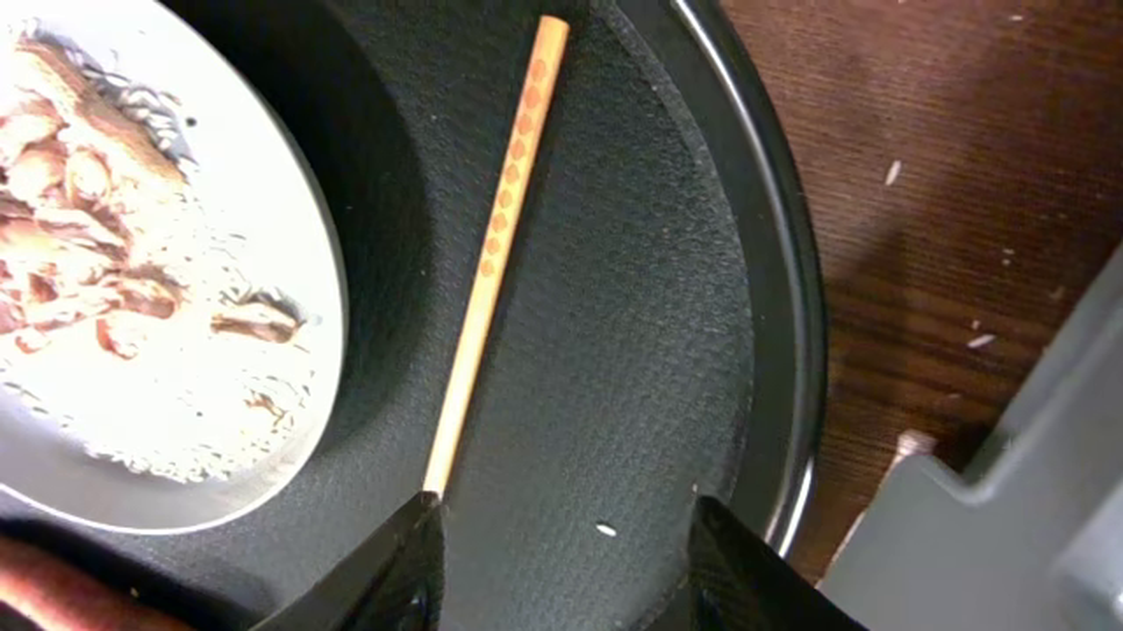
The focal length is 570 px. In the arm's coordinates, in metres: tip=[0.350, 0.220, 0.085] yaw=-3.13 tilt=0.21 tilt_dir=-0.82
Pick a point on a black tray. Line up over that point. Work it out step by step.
Black tray: pixel (650, 400)
Where the gripper would land: (598, 345)
Gap right in the picture ≈ 0.017 m
Gap up in the picture ≈ -0.018 m
Picture right, in the arm's axes = (cos(yaw), sin(yaw)) = (cos(-3.13), sin(-3.13)) = (-1.000, -0.012)
Picture up, in the arm's axes = (-sin(yaw), cos(yaw)) = (0.012, -1.000)
Move = gap right · picture right + gap up · picture up = 0.017 · (-1.000, -0.012) + (-0.018) · (0.012, -1.000) = (-0.017, 0.018) m
Goal = tip + move = (0.350, 0.220) + (-0.017, 0.018) = (0.333, 0.238) m
Length of the move = √((-0.017)² + 0.018²) = 0.025 m
Lined up before the move (within 0.02 m)? 0.025 ≥ 0.02, so no
